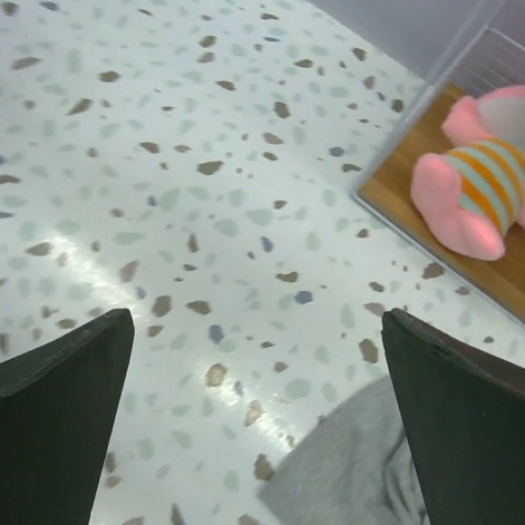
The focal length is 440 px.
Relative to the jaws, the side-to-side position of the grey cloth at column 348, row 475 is 6.7 cm right.
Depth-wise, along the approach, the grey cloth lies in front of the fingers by 0.5 cm.
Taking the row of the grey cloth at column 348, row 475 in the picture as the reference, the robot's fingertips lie above it.
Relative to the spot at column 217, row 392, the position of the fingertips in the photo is higher.
